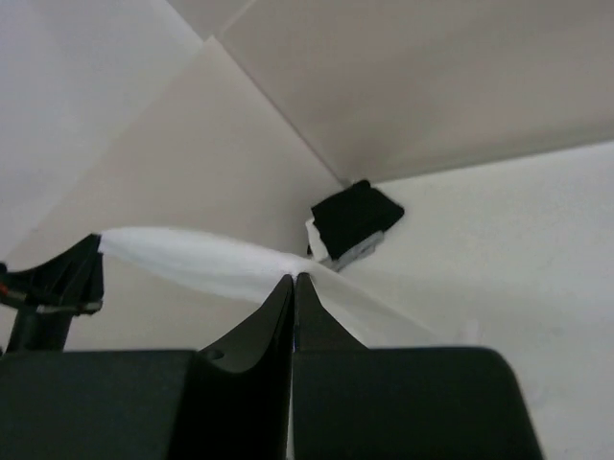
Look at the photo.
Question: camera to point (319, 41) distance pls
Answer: 79.8 centimeters or so.

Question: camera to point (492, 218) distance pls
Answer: 69.6 centimeters or so.

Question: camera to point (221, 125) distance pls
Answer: 93.9 centimeters or so.

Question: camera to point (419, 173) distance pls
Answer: 96.4 centimeters or so.

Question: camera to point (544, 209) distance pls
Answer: 63.5 centimeters or so.

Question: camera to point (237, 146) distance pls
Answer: 96.9 centimeters or so.

